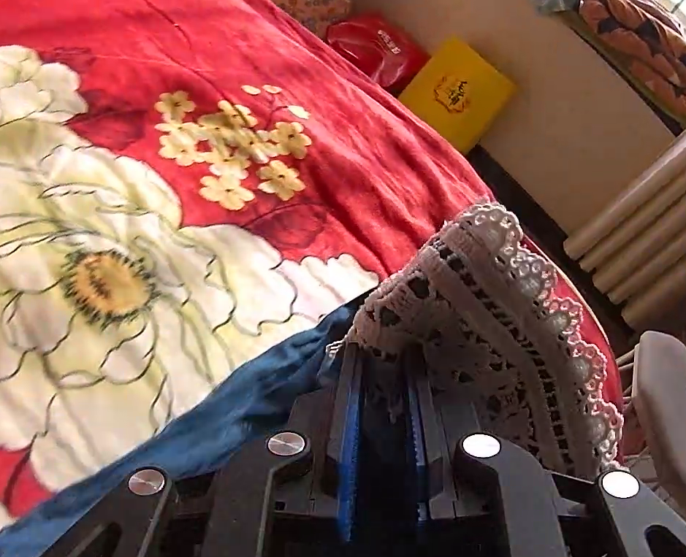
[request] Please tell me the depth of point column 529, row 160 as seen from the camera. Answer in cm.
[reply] 143.9 cm
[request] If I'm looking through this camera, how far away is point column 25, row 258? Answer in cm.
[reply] 15.9 cm
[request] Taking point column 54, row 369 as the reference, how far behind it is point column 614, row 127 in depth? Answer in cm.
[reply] 107.4 cm
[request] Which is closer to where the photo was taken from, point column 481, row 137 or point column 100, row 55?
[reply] point column 100, row 55
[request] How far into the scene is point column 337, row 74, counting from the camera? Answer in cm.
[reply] 40.5 cm
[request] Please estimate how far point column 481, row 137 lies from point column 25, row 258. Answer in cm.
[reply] 145.7 cm
